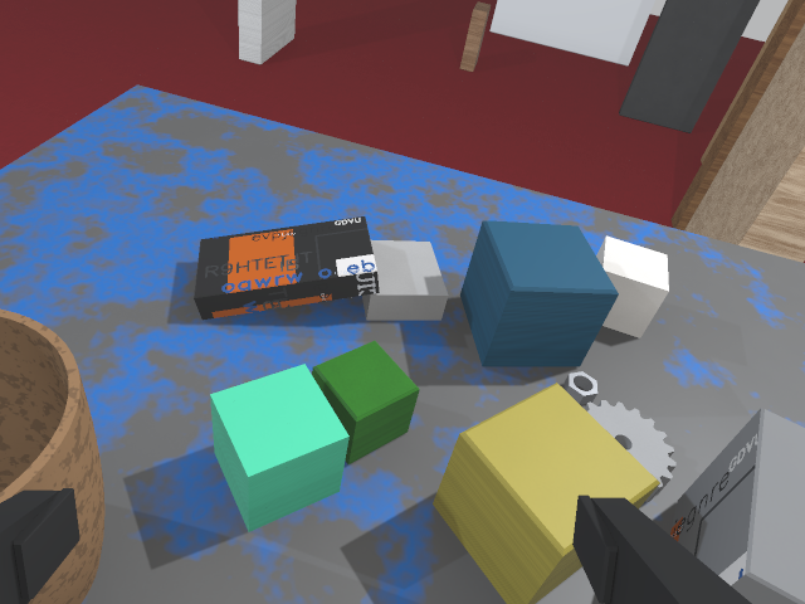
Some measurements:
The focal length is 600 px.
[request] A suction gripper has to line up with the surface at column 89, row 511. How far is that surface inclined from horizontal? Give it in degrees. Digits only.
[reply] 86
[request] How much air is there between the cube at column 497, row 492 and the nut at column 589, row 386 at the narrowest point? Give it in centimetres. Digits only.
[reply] 4.1
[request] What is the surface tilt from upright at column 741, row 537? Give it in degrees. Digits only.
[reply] 0
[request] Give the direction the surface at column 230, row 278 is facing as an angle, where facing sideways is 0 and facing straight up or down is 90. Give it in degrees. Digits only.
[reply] 78
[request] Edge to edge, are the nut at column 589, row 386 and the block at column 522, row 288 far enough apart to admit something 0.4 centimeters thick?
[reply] Yep.
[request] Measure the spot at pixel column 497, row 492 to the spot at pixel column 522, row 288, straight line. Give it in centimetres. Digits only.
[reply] 9.0
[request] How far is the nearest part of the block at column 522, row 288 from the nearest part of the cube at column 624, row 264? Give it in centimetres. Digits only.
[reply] 1.3
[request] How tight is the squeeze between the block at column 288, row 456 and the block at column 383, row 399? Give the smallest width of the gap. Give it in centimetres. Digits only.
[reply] 0.5
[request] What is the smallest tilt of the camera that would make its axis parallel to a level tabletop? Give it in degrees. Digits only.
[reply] 41
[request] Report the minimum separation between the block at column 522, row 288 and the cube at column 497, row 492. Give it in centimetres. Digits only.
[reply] 4.5
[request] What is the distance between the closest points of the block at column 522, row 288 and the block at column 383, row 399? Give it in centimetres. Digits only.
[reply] 5.1
